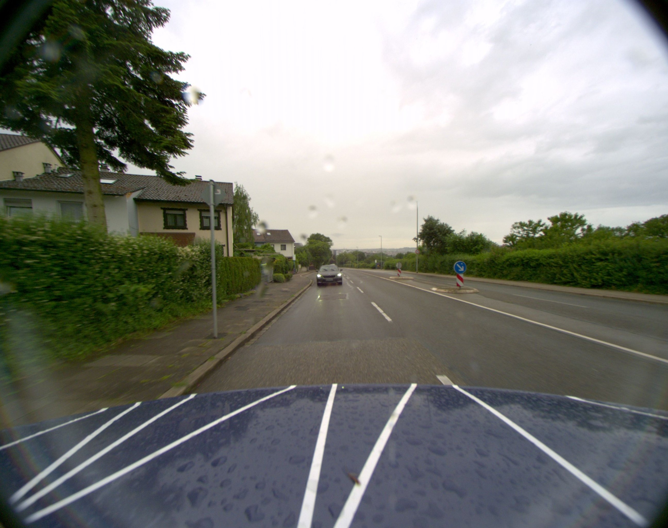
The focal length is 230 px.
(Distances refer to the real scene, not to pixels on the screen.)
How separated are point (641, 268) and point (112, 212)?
2795cm

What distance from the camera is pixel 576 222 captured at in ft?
71.2

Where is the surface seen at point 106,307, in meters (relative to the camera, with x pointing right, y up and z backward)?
(-3.89, -0.70, -3.99)

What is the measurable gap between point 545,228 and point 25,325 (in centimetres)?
3335

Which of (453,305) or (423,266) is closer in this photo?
(453,305)

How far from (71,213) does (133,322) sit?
15161 millimetres

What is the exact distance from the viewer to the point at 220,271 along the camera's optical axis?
887cm

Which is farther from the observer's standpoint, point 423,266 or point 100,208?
point 423,266

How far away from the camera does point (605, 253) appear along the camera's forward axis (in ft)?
38.2

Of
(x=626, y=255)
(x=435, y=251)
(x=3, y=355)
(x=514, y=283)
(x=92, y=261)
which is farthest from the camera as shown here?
(x=435, y=251)

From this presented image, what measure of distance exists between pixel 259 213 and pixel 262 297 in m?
32.2

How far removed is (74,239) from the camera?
381cm

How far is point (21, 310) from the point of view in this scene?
315 cm

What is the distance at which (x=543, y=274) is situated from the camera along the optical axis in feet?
49.0

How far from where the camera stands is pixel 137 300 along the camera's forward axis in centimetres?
393

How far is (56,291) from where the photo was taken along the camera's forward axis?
11.7 ft

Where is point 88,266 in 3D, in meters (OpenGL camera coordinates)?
(-4.15, -0.01, -3.95)

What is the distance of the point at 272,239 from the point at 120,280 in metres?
45.8

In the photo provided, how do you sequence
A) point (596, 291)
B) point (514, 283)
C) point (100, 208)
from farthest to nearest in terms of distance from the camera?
1. point (514, 283)
2. point (596, 291)
3. point (100, 208)

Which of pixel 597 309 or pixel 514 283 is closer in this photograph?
pixel 597 309

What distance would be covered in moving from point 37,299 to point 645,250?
19.6m

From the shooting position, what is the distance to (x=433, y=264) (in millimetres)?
30975

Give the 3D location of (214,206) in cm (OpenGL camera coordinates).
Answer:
(-230, 114, -444)
